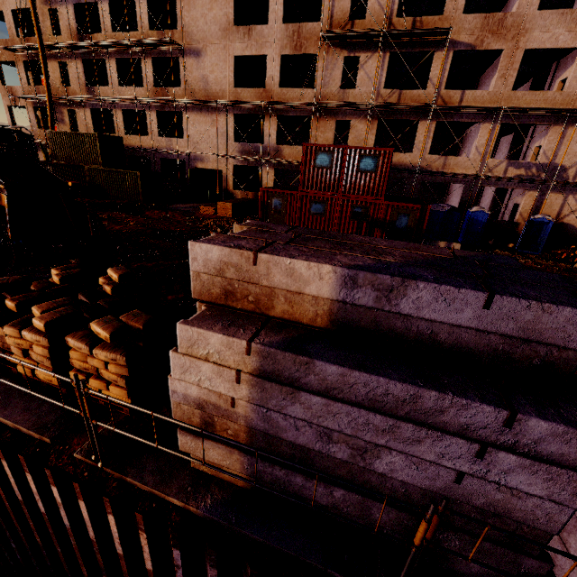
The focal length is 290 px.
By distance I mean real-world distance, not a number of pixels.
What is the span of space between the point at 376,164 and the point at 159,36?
76.0ft

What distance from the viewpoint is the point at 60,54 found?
27781 millimetres

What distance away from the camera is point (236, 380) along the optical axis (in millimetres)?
3100

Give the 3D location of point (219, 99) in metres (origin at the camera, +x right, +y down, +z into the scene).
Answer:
(-5.87, -16.07, 24.55)

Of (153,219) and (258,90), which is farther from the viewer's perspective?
(258,90)

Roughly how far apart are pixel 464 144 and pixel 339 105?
1294 centimetres

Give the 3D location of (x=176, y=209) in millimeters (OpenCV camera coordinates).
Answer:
(-9040, -6353, 23234)

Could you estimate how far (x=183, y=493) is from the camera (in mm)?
3629

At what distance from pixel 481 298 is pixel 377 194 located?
14.6 metres

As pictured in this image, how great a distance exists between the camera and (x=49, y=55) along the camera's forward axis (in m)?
28.2

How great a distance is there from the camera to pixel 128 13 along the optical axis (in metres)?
27.6

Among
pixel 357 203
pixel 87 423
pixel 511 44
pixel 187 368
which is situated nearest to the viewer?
pixel 187 368

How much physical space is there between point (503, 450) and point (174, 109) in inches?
1254

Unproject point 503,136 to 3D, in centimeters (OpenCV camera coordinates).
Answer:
(2076, -1467, 2786)

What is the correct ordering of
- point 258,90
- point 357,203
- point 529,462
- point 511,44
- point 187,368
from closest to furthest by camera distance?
1. point 529,462
2. point 187,368
3. point 357,203
4. point 511,44
5. point 258,90

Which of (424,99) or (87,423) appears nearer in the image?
(87,423)

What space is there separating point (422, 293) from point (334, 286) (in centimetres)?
85

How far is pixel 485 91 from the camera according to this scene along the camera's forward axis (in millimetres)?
19000

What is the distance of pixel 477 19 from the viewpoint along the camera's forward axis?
1797cm

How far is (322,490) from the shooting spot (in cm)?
325

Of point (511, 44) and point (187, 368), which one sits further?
point (511, 44)

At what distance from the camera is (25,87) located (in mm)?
30344

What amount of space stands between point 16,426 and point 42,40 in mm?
36618
